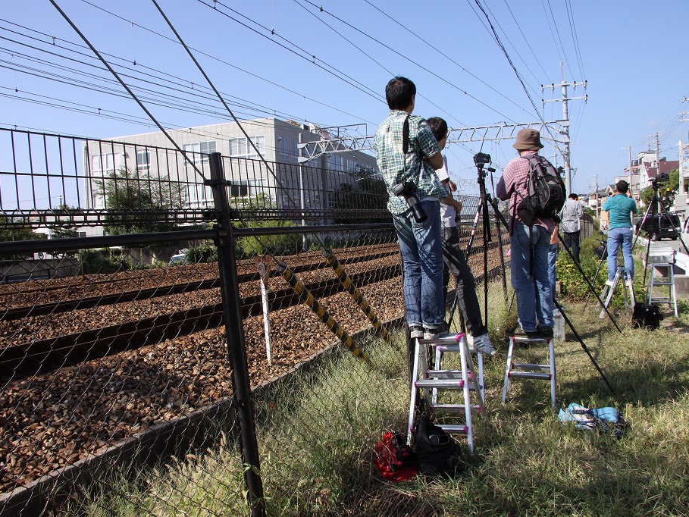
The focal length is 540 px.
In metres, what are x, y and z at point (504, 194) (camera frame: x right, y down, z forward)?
(1.40, -0.56, 4.73)

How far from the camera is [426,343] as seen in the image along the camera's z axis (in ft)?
12.0

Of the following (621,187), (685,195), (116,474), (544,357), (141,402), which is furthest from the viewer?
(685,195)

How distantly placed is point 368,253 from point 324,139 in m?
34.6

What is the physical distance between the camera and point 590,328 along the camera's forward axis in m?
7.16

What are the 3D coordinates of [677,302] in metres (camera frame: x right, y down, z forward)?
(5.24, 0.69, 8.57)

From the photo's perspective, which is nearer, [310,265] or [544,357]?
[544,357]

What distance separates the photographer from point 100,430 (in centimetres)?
424

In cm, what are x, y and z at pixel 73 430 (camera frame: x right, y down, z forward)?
(-214, 136, 424)

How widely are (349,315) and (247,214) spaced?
2.15m

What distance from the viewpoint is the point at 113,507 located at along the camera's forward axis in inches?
124

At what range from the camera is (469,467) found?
3095 mm

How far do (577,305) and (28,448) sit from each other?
7812 mm

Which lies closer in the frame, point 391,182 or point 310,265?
point 391,182

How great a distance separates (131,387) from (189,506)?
2.74m

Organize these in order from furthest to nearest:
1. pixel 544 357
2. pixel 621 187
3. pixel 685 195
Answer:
pixel 685 195, pixel 621 187, pixel 544 357

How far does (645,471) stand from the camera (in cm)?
301

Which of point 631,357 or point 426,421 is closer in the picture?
point 426,421

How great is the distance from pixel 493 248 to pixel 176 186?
16813 mm

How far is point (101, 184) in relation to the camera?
8889 millimetres

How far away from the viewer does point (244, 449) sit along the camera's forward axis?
8.61ft

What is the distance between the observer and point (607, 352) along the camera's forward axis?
5.73m

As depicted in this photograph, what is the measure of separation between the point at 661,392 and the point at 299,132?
43.9m
